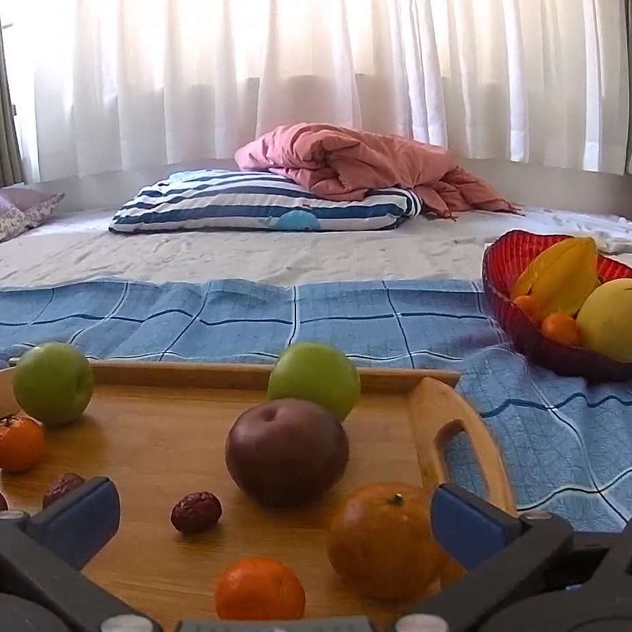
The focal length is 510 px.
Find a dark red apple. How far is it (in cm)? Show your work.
Location: (288, 450)
Endpoints: (225, 453), (348, 453)
Size in pixels = 348 - 225 = 123 px
Actual size: about 6.4 cm
Depth = focal length * actual size / size in pixels = 510 * 6.4 / 123 = 26.5 cm
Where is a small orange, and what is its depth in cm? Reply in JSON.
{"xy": [257, 588], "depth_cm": 17.7}
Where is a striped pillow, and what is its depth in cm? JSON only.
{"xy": [194, 200], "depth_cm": 109.5}
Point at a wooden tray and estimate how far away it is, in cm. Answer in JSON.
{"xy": [156, 423], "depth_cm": 34.0}
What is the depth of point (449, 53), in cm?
131.9
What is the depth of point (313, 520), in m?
0.251
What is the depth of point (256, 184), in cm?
110.1
